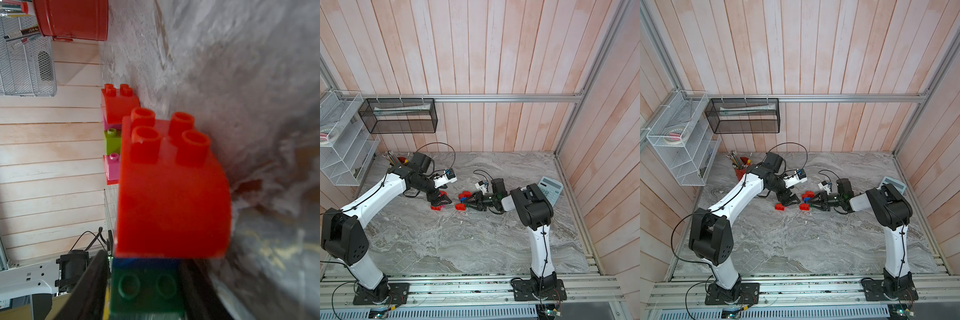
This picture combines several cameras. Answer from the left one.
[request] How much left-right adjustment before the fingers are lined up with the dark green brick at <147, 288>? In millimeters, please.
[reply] 1 mm to the right
